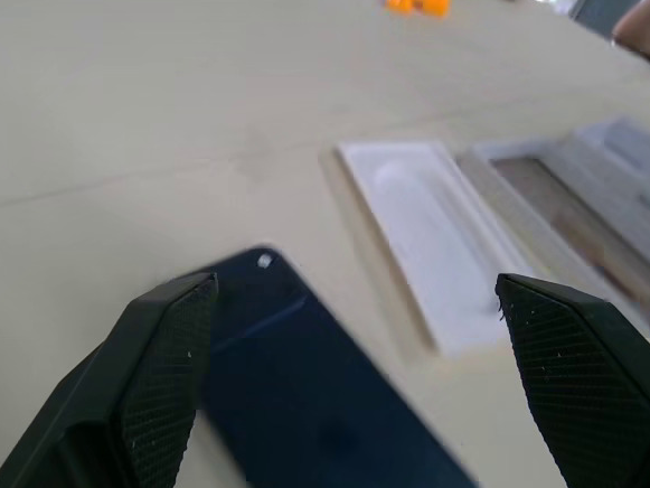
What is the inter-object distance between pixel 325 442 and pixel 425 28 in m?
0.497

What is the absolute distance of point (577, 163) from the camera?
380mm

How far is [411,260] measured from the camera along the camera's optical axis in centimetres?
25.8

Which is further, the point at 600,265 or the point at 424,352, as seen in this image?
the point at 600,265

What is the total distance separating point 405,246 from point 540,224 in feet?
0.367

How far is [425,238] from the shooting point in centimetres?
27.4

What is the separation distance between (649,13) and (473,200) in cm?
90.4

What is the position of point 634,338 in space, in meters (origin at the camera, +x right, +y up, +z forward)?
(0.048, -0.015, 0.068)

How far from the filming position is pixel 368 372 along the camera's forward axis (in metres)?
0.199

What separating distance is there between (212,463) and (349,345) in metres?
0.079

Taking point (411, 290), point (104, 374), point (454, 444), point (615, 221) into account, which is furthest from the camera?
point (615, 221)

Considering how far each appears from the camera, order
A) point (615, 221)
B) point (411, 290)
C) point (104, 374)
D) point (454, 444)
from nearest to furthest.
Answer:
point (104, 374) → point (454, 444) → point (411, 290) → point (615, 221)

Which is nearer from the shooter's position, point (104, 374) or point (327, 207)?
point (104, 374)

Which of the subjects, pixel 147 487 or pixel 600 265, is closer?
pixel 147 487

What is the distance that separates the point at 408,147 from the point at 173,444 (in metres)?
0.299

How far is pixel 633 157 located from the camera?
41.0 centimetres

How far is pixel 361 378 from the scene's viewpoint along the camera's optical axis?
0.644 ft

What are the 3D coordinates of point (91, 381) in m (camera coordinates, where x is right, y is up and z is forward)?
(-0.033, -0.019, 0.061)

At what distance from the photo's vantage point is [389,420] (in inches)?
7.32

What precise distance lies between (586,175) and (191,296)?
0.389 m

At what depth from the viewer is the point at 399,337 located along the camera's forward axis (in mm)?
219

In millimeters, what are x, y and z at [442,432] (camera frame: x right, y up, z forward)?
(51, -82, 188)

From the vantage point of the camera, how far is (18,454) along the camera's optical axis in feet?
0.178
